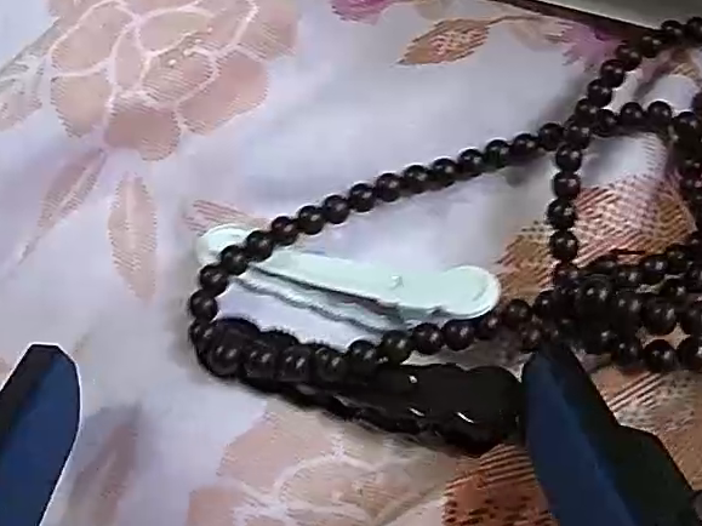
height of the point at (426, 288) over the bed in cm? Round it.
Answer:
0 centimeters
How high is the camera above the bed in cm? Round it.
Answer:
12 centimeters
